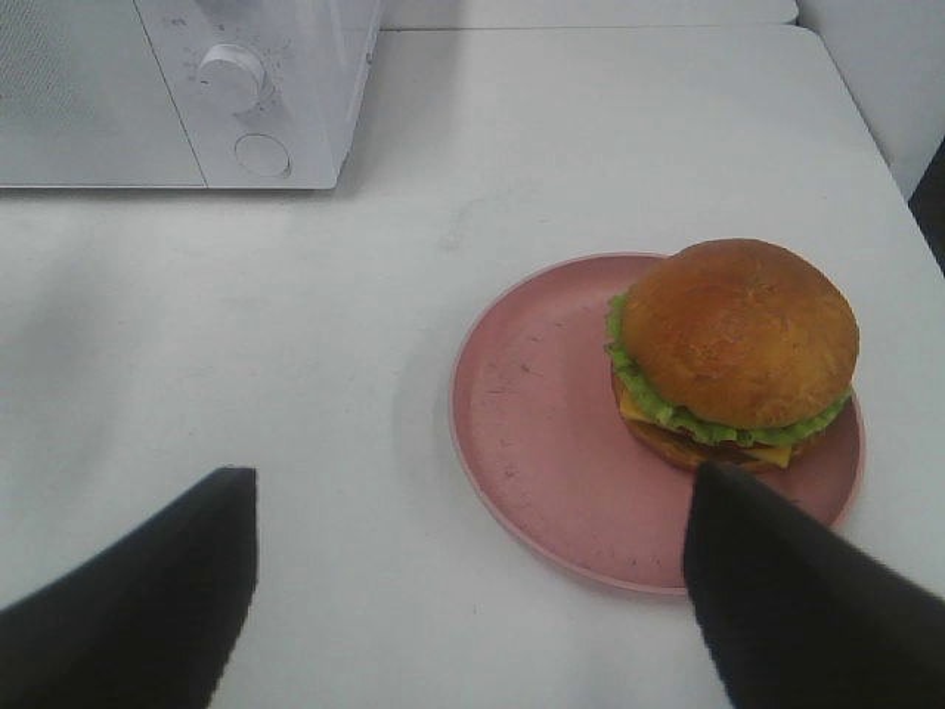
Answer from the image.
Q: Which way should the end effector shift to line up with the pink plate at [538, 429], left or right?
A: Right
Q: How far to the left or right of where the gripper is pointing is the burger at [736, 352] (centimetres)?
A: 12 cm to the right
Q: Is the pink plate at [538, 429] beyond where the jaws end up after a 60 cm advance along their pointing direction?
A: No
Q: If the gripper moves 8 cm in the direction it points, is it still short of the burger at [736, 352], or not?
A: Yes
